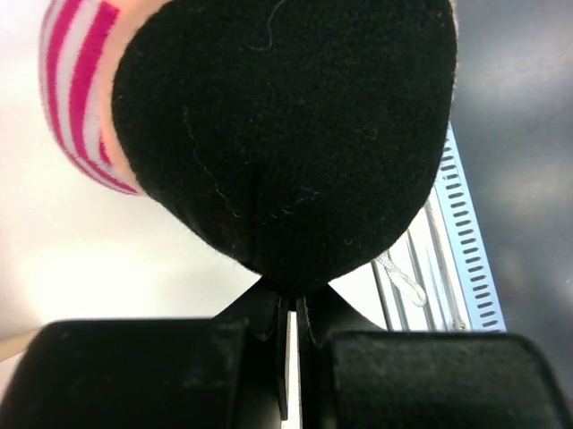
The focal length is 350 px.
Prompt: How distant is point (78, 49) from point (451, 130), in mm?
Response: ~402 millimetres

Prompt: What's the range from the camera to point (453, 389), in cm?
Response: 3.0 centimetres, roughly.

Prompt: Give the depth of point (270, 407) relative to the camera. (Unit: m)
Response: Somewhere near 0.067 metres.

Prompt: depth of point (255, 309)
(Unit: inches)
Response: Somewhere near 3.3 inches.

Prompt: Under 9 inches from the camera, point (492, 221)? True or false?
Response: False.

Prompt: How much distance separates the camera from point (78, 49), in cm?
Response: It's about 10.1 centimetres away.

